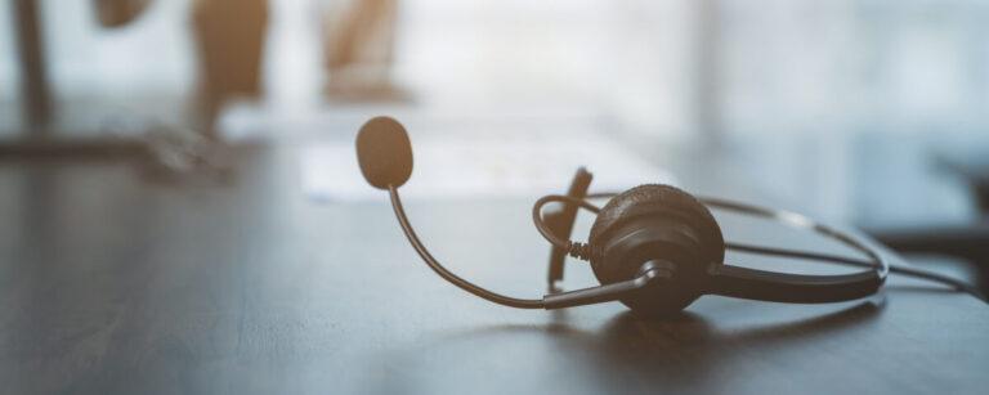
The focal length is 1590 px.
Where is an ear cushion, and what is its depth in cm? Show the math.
Pixel: (661, 207)
Opposite edges: (605, 205), (720, 228)
Size in pixels = √((720 - 605)² + (228 - 205)²) = 117 px
Actual size ≈ 4.7 cm
Depth = focal length × actual size / size in pixels = 1590 × 4.7 / 117 = 63.9 cm
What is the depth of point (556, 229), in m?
0.712
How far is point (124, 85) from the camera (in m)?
1.186
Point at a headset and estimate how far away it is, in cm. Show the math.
Pixel: (645, 246)
Opposite edges: (367, 179), (975, 292)
Size in pixels = √((975 - 367)² + (292 - 179)²) = 618 px
Actual size ≈ 25.2 cm
Depth = focal length × actual size / size in pixels = 1590 × 25.2 / 618 = 64.8 cm
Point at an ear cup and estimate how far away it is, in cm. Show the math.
Pixel: (657, 239)
Opposite edges: (598, 218), (720, 263)
Size in pixels = √((720 - 598)² + (263 - 218)²) = 130 px
Actual size ≈ 5.3 cm
Depth = focal length × actual size / size in pixels = 1590 × 5.3 / 130 = 64.8 cm
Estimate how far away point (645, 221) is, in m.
0.637
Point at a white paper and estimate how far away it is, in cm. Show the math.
Pixel: (482, 169)
Opposite edges: (301, 174), (667, 171)
Size in pixels = √((667 - 301)² + (174 - 171)²) = 366 px
Actual size ≈ 23.9 cm
Depth = focal length × actual size / size in pixels = 1590 × 23.9 / 366 = 103.8 cm
